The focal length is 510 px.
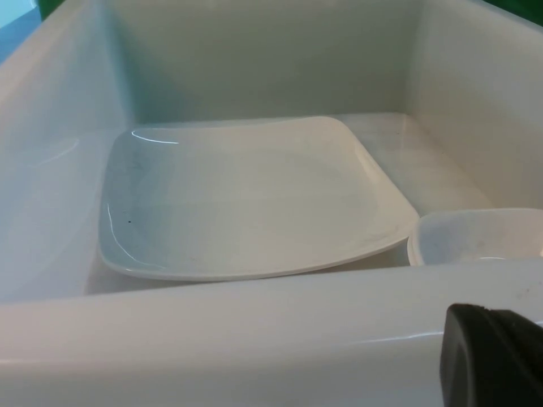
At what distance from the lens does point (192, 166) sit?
1.615 feet

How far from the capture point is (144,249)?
1.250 ft

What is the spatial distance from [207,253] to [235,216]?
0.171 feet

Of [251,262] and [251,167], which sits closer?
[251,262]

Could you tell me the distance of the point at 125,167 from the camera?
19.20 inches

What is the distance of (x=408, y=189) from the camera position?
46.3 cm

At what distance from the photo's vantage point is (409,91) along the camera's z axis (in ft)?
1.975

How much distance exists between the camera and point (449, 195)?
455 millimetres

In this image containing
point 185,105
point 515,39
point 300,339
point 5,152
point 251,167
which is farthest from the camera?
point 185,105

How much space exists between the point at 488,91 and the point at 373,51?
0.163 metres

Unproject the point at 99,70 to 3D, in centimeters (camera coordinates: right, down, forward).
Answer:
(-15.9, -12.3, 48.7)

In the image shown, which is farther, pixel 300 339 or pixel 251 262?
pixel 251 262

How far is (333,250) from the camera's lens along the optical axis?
1.235ft

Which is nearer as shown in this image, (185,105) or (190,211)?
(190,211)

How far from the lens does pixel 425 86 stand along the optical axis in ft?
1.878

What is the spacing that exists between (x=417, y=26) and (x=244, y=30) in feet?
0.628

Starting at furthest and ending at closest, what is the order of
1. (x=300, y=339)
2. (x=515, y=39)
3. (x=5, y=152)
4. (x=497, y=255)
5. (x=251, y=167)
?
(x=251, y=167), (x=515, y=39), (x=497, y=255), (x=5, y=152), (x=300, y=339)

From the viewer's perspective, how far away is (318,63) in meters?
0.574

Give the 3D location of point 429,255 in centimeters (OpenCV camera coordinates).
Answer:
(10.3, 3.4, 32.7)

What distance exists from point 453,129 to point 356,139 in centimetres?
9.8

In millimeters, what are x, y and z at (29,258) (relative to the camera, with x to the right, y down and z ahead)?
(-131, 30, 285)

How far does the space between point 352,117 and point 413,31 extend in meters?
0.114

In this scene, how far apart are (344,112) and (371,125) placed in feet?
0.143
